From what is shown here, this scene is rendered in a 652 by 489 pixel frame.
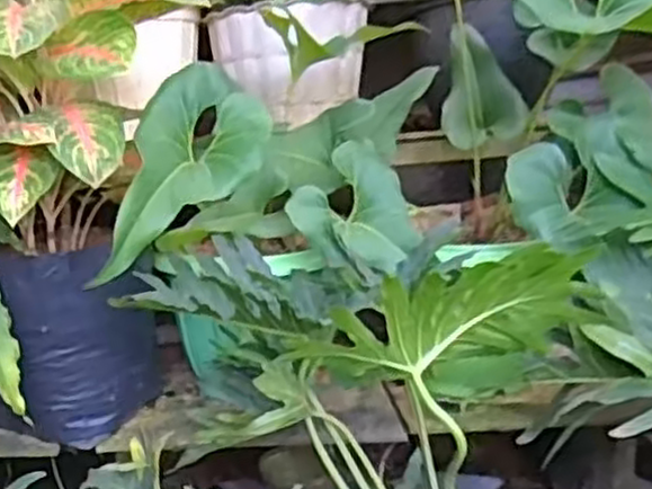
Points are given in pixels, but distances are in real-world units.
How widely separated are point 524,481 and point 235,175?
1.148 m

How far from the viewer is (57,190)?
106.3 centimetres

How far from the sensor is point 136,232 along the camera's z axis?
2.861ft

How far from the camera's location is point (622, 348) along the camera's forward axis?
0.897m

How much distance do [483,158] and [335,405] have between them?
1.244 ft

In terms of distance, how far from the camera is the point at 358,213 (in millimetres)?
1010

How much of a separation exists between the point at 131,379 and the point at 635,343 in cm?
59.3

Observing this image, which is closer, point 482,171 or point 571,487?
point 482,171

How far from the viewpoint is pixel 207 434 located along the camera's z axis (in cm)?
89.0

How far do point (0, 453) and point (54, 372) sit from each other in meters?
0.126

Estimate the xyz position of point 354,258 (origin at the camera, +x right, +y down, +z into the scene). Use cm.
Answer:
(2.8, 1.9, 98.2)

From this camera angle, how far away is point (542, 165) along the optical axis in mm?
964

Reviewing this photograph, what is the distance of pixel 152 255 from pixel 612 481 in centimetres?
92.7

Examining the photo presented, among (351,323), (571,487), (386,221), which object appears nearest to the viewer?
(351,323)

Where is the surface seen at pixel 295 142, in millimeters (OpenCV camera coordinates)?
(-44, -124, 1090)

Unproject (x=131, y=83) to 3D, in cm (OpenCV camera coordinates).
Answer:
(-29.4, -23.9, 126.1)

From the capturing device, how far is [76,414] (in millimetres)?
1036

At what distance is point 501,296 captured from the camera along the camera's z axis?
78.7cm

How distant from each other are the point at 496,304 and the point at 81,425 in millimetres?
555

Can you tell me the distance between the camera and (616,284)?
91.5cm

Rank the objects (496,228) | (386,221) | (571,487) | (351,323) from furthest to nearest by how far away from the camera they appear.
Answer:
(571,487) > (496,228) > (386,221) > (351,323)

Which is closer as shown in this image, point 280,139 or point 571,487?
point 280,139
